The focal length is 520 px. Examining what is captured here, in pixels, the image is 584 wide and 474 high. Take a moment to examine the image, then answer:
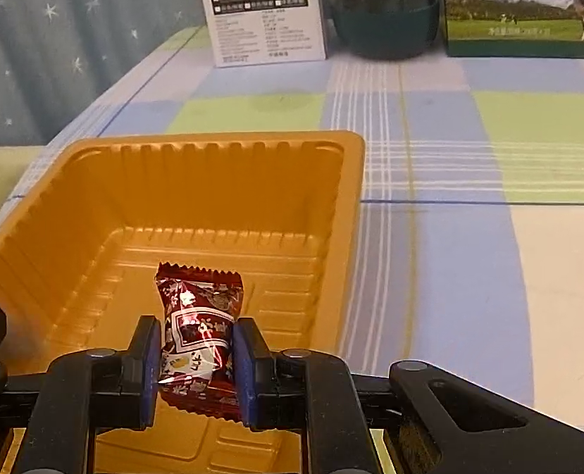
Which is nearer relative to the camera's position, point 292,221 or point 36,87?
point 292,221

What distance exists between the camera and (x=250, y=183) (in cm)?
34.8

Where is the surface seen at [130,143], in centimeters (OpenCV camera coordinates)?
(-11.2, -6.6, 35.4)

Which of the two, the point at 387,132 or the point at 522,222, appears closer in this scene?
the point at 522,222

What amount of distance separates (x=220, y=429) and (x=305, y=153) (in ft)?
0.57

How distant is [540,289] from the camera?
296 millimetres

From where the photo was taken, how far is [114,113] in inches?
21.56

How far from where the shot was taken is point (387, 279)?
1.051 ft

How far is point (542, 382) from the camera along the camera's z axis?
249 millimetres

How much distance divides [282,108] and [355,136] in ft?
0.64

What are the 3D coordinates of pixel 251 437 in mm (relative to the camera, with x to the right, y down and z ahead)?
(-17, 98, 245)

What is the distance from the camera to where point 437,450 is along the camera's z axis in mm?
68

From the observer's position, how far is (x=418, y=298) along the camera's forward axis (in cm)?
30.5

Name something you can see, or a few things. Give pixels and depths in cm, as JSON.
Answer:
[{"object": "checked tabletop", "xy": [515, 267], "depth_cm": 31.2}, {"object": "orange tray", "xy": [339, 225], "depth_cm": 26.4}, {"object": "dark red wrapped candy", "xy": [199, 344], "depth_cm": 13.5}]

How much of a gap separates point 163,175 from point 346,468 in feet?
1.04

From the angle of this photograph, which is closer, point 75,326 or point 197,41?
point 75,326

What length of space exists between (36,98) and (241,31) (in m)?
0.66

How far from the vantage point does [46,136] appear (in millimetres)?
1078
